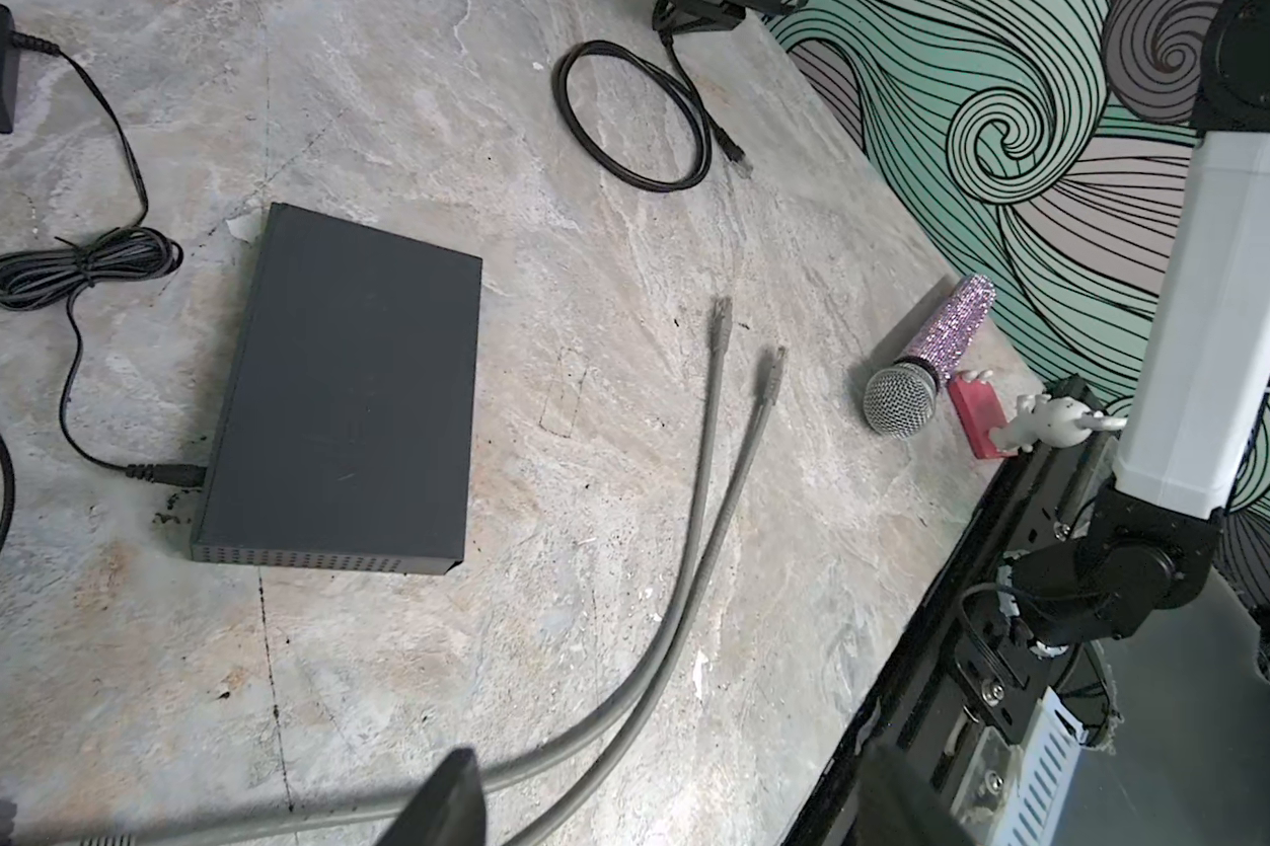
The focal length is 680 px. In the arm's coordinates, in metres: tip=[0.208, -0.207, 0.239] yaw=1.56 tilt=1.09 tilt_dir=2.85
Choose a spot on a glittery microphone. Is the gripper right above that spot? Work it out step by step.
Glittery microphone: pixel (898, 400)
Going straight down, the gripper lands at: (387, 821)
Error right in the image ≈ 0.294 m
Error up in the image ≈ 0.238 m
Image right, in the arm's axes = (cos(yaw), sin(yaw)) = (cos(1.56), sin(1.56)) = (0.011, 1.000)
Image up, in the arm's axes = (-sin(yaw), cos(yaw)) = (-1.000, 0.011)
Move = error right × image right + error up × image up = 0.294 × (0.011, 1.000) + 0.238 × (-1.000, 0.011) = (-0.235, 0.297) m
Goal = tip + move = (0.208, -0.207) + (-0.235, 0.297) = (-0.027, 0.090) m
Length of the move = √((-0.235)² + 0.297²) = 0.379 m
Lined up (within 0.02 m)? 0.379 ≥ 0.02, so no
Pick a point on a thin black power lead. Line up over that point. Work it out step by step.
Thin black power lead: pixel (26, 278)
Going straight down, the gripper lands at: (387, 821)
Error right in the image ≈ -0.177 m
Error up in the image ≈ 0.175 m
Image right, in the arm's axes = (cos(yaw), sin(yaw)) = (cos(1.56), sin(1.56)) = (0.011, 1.000)
Image up, in the arm's axes = (-sin(yaw), cos(yaw)) = (-1.000, 0.011)
Move = error right × image right + error up × image up = -0.177 × (0.011, 1.000) + 0.175 × (-1.000, 0.011) = (-0.177, -0.175) m
Goal = tip + move = (0.208, -0.207) + (-0.177, -0.175) = (0.031, -0.382) m
Length of the move = √((-0.177)² + (-0.175)²) = 0.249 m
Lined up before the move (within 0.02 m)? 0.249 ≥ 0.02, so no
